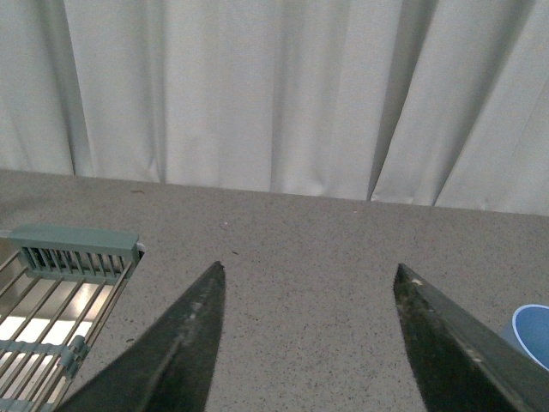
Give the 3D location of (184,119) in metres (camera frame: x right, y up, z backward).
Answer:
(-0.156, 0.159, -0.596)

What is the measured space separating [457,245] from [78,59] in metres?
0.689

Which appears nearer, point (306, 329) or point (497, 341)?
point (497, 341)

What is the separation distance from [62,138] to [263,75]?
39.9cm

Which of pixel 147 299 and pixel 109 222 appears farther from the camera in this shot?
pixel 109 222

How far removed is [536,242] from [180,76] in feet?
2.205

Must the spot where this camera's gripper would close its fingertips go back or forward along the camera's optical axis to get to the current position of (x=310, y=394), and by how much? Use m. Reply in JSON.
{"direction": "forward", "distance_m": 0.247}

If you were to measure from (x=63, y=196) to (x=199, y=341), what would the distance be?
0.649 meters

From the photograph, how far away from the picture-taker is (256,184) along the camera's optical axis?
0.660m

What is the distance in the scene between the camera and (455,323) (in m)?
0.074

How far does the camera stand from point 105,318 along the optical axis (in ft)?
1.398

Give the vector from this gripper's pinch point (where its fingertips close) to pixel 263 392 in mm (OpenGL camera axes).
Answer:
(-19, -163, -245)

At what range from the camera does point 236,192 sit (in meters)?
0.659

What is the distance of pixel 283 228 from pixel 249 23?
320 mm

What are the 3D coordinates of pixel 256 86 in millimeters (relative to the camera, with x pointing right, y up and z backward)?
(-28, 202, -552)

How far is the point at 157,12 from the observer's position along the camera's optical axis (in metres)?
0.515

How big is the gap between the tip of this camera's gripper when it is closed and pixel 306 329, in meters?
0.336

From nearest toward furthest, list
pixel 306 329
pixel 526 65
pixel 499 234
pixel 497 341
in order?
pixel 497 341, pixel 306 329, pixel 526 65, pixel 499 234

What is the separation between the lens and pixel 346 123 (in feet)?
1.889

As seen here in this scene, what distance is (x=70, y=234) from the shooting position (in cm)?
49.0

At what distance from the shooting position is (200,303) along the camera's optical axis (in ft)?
0.261

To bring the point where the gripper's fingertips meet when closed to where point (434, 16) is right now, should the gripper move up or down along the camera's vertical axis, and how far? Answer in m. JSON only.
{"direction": "up", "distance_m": 0.292}

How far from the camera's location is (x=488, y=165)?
600mm

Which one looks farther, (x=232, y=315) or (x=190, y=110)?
(x=190, y=110)

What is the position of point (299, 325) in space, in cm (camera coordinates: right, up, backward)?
(3.1, -14.0, -41.7)

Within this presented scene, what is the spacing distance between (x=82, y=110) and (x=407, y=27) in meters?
0.560

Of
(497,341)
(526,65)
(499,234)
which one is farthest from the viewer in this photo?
(499,234)
